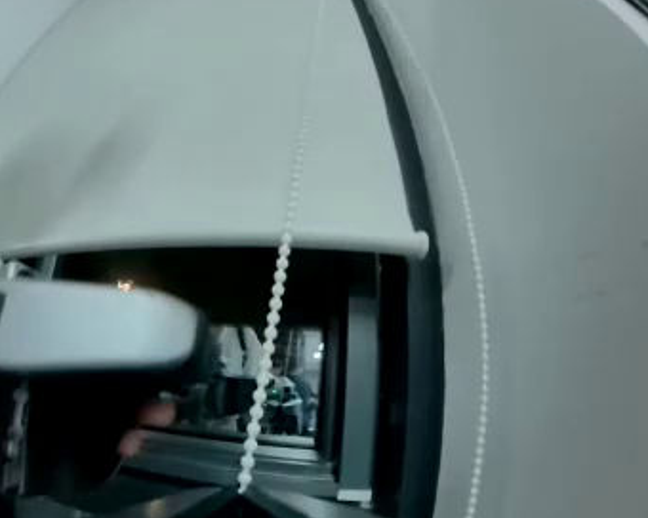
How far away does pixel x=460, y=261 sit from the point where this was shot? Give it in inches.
9.9 inches
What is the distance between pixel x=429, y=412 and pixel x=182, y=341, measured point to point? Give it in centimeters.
22.6 centimeters
